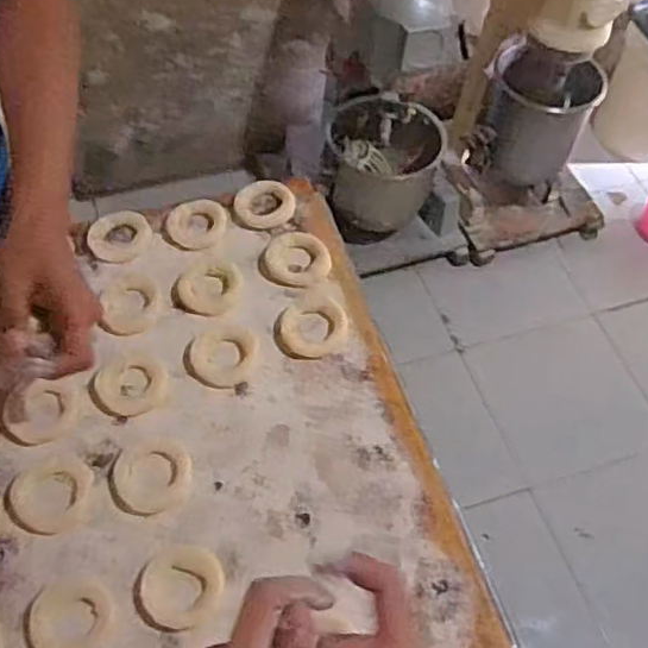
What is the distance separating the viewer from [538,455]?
1905 millimetres

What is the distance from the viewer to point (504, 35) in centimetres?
179.2

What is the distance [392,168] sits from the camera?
1824 millimetres

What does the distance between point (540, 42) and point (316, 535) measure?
1475 mm

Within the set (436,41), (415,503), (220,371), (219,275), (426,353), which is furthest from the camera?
(426,353)

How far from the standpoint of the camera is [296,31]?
71.38 inches

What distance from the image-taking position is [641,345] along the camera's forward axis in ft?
6.30

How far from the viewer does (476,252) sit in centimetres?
199.1

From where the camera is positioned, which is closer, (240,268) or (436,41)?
(240,268)

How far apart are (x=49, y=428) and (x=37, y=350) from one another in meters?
0.10

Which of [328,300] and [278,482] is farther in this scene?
[328,300]

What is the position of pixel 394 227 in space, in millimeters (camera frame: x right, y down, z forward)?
(188, -250, 1909)

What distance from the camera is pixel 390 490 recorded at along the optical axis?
1.891 feet

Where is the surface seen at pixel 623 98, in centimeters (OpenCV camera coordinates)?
(89.9, -66.6, 216.6)

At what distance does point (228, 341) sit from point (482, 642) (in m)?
0.33

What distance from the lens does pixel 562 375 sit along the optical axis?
1950 millimetres

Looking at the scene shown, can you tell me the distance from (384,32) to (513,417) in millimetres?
1043

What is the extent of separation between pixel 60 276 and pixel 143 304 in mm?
131

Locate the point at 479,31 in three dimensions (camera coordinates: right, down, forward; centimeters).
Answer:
(41.4, -76.7, 193.2)

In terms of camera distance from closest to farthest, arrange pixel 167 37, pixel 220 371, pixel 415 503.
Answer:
pixel 415 503, pixel 220 371, pixel 167 37

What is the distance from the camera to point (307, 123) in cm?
192.7

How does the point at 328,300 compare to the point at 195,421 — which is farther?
the point at 328,300

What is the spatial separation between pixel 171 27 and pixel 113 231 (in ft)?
3.92
